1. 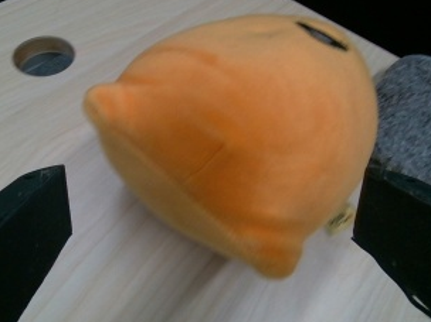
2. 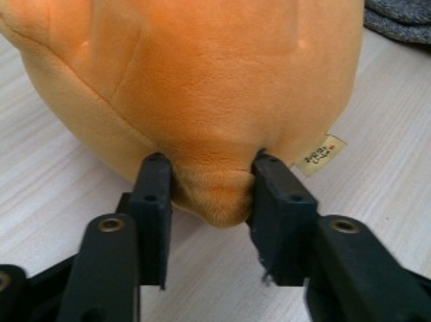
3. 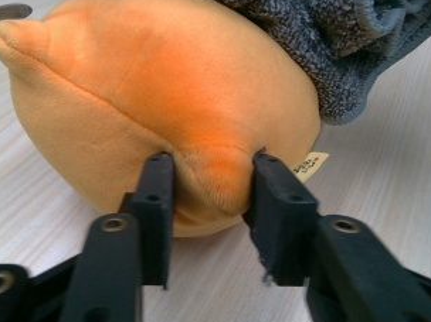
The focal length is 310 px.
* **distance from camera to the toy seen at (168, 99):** 0.090 meters
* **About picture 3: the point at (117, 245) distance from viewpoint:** 0.059 meters
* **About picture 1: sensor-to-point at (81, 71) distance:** 0.244 meters
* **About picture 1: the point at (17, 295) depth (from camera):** 0.064 meters
